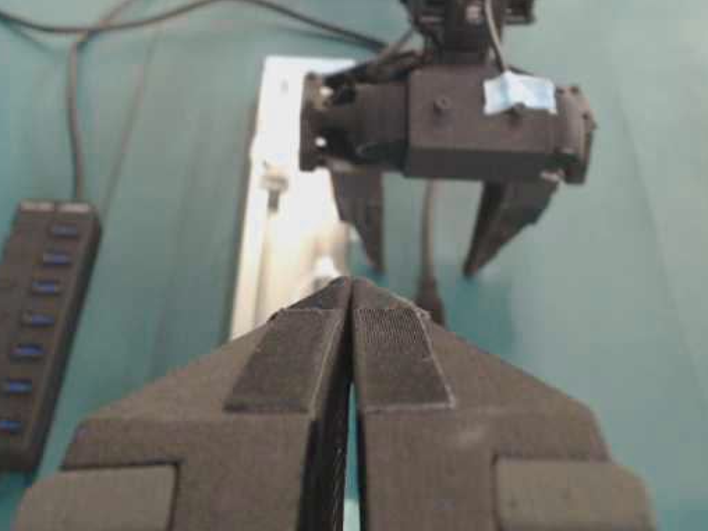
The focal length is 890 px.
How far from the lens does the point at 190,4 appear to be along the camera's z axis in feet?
2.185

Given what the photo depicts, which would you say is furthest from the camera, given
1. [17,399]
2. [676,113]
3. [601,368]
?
[676,113]

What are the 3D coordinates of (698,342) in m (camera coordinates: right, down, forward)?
(0.193, 0.043, 0.492)

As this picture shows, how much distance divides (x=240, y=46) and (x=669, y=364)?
36.8 centimetres

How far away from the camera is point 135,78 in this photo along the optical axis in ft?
2.020

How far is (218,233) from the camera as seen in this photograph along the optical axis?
52.8 centimetres

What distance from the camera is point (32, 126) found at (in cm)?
58.1

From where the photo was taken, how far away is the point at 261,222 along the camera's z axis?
1.684ft

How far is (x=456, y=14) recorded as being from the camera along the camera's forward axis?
15.12 inches

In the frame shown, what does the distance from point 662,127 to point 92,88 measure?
392 millimetres

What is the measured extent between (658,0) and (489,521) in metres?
0.719

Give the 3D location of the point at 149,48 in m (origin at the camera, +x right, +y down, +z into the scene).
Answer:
(-0.146, -0.156, 0.637)

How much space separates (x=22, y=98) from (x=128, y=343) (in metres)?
0.222

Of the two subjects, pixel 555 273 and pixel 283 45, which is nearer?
pixel 555 273

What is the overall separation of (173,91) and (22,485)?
0.956 feet

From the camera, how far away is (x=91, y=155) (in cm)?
56.6

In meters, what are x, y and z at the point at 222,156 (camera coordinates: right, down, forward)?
(-0.084, -0.070, 0.570)

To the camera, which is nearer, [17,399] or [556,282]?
[17,399]

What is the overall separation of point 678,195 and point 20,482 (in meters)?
0.420

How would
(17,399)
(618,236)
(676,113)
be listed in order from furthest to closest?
(676,113), (618,236), (17,399)

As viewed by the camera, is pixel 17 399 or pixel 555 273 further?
pixel 555 273

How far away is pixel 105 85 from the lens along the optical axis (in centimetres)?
61.0

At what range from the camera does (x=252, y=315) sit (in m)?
0.464
